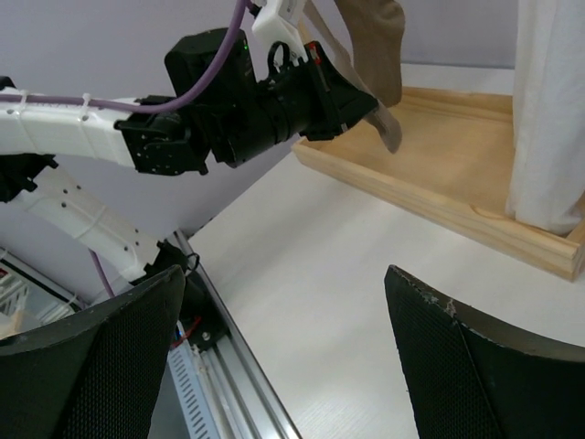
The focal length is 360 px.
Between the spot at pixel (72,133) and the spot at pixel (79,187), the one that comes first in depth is the spot at pixel (72,133).
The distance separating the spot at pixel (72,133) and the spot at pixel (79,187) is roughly 155 mm.
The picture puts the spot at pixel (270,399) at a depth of 471 mm.
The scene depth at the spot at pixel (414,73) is 855 mm.
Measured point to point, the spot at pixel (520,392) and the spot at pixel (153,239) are 570 mm apart.
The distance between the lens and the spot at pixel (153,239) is 569 mm.
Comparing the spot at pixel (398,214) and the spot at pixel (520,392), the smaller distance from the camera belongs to the spot at pixel (520,392).
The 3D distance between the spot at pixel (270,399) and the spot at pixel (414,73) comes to 775 mm.
